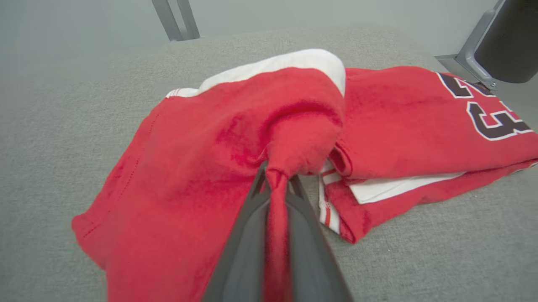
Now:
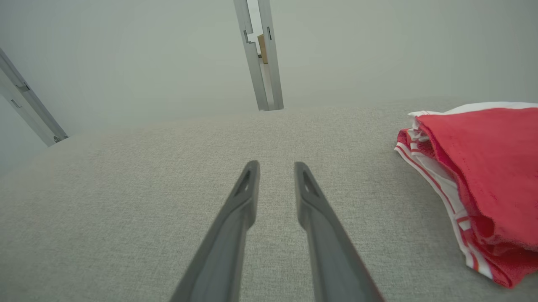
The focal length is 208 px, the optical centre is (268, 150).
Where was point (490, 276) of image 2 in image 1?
[337, 230]
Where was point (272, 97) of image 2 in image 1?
[182, 20]
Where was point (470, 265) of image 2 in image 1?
[323, 220]
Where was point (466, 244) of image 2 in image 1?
[326, 198]
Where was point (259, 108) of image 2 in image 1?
[170, 37]
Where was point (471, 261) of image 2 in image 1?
[325, 216]
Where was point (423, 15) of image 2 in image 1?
out of view
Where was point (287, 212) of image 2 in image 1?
hidden
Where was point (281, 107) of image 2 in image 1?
[197, 35]
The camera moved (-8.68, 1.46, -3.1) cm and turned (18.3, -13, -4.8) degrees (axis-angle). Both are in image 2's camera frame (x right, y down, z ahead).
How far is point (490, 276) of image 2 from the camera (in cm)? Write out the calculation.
Match in image 1: (337, 230)
Lens distortion: too large to triangulate
Depth ≈ 14.0 cm
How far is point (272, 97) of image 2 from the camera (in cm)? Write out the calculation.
Match in image 1: (182, 20)
Lens distortion: small
Without the rotation = (182, 20) rotated by (-18.3, 13, 4.8) degrees = (247, 100)
Disparity in x = 247 - 272 = -25 px
Pixels from centre = 247 - 268 = -21 px
Depth = (focal length * move right - pixels from centre * move ahead) / disparity = (208 * (-8.68) - (-21) * (-3.1)) / (-25) = (-1805.44 - 65.1) / (-25) = -1870.54 / (-25) = 74.8 cm
